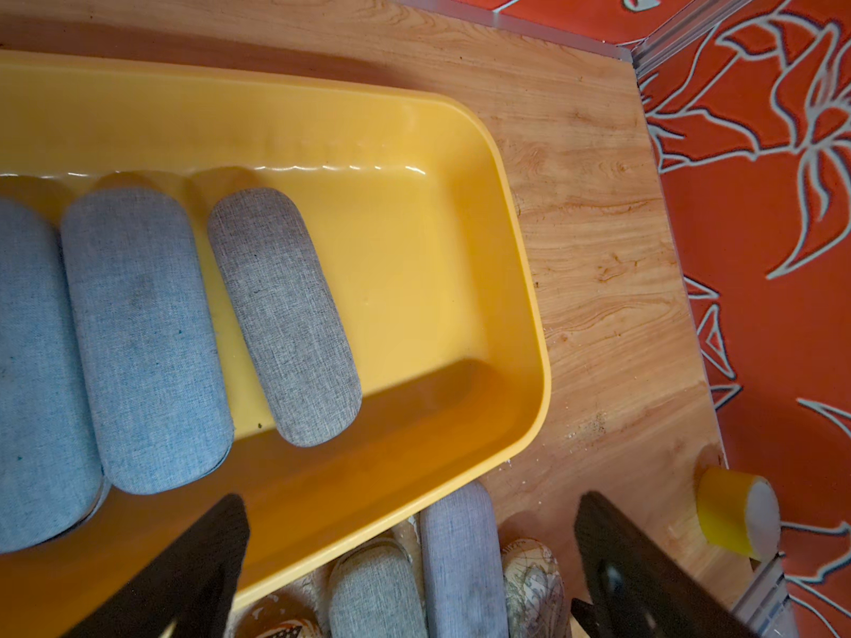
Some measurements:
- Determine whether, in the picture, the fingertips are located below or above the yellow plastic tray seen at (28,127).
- The fingertips appear below the yellow plastic tray seen at (28,127) in the picture.
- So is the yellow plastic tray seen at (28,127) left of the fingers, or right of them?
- Left, that's it.
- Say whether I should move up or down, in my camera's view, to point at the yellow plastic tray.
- Camera frame says up.
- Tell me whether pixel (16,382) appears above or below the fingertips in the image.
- Pixel (16,382) appears above the fingertips in the image.
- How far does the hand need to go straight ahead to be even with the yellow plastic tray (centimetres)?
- The yellow plastic tray is 13.6 centimetres ahead.
